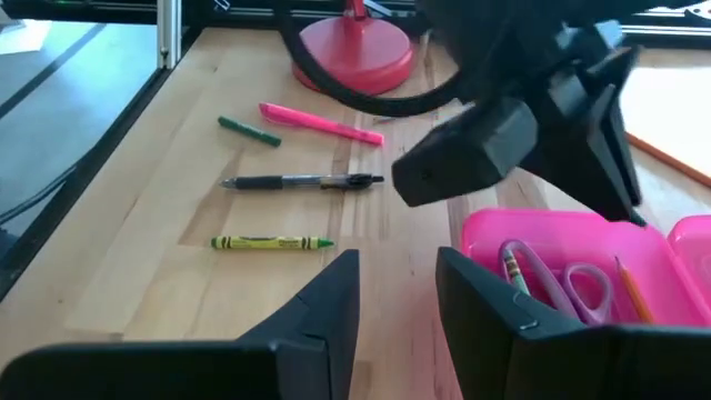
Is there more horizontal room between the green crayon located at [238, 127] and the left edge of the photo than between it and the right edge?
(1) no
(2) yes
1
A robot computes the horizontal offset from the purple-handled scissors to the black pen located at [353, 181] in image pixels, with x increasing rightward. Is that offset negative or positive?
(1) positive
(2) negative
2
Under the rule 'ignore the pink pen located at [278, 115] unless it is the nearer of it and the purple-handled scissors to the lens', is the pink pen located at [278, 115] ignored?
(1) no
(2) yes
2
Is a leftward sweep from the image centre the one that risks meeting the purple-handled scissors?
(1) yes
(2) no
2
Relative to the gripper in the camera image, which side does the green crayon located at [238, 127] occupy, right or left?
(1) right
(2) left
2
